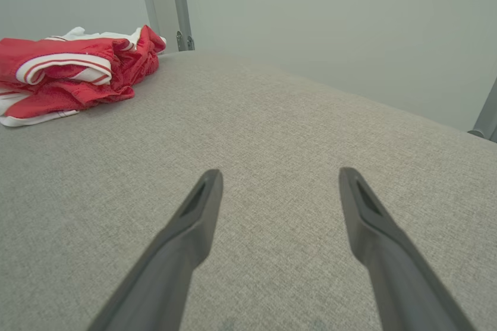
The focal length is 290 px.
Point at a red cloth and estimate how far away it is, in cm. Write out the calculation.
Location: (76, 73)
Edge pixels: (63, 41), (68, 110)
Apparent size = sqrt((68 - 63)^2 + (110 - 41)^2) = 69 px
Actual size: about 8.0 cm
Distance from the camera = focal length * actual size / apparent size = 290 * 8.0 / 69 = 33.6 cm
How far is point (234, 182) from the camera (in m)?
0.244
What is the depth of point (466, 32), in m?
0.520
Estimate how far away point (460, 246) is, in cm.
19.2
